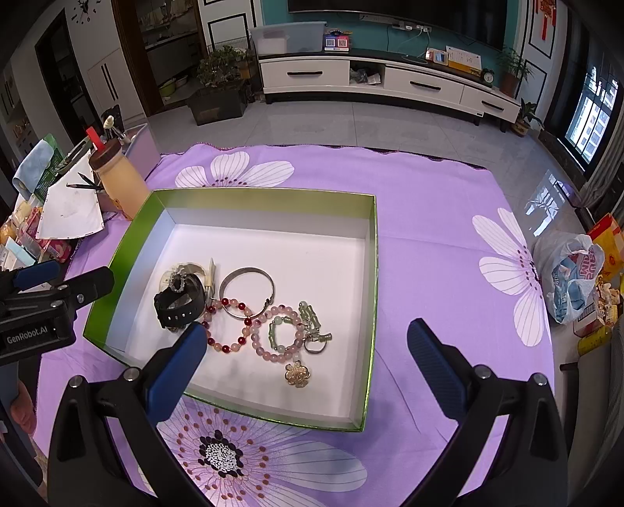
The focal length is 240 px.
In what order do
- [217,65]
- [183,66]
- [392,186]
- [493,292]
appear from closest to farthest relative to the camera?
1. [493,292]
2. [392,186]
3. [217,65]
4. [183,66]

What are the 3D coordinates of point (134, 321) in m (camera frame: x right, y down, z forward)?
(-0.223, 0.086, 0.238)

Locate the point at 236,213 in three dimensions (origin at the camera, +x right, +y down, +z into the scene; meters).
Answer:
(-0.088, -0.049, 0.280)

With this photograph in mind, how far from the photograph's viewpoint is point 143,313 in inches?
9.62

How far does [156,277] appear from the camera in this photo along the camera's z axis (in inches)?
10.70

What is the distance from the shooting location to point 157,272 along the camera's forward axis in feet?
0.908

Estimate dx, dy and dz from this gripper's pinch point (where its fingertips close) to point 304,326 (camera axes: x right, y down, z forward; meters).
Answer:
(-0.006, 0.035, 0.100)

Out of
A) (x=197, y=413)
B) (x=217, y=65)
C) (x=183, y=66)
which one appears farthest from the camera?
(x=183, y=66)

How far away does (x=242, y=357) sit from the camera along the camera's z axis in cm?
21.9

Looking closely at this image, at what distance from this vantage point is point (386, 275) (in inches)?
10.30

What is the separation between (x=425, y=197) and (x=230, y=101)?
1569 millimetres

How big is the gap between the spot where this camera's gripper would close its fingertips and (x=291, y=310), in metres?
0.114

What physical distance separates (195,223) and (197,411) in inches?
9.52

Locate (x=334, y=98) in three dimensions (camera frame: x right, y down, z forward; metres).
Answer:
(0.187, -1.125, 1.472)

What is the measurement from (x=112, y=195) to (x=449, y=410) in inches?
18.25

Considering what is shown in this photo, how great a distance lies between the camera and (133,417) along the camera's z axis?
0.138 ft

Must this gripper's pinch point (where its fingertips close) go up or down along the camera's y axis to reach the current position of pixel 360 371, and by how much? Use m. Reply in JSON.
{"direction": "down", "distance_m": 0.065}

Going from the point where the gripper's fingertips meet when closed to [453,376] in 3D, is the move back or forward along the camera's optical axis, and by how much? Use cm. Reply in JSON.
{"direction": "back", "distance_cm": 6.5}

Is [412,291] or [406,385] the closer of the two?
[406,385]

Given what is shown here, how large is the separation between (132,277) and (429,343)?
0.308 m

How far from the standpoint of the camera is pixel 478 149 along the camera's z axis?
119.2 cm

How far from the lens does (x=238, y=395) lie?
0.646 ft

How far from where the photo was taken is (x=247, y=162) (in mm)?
393

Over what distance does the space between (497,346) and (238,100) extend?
5.781 ft

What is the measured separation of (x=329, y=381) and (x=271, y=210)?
19.0 cm

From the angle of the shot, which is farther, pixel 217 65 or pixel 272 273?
pixel 217 65
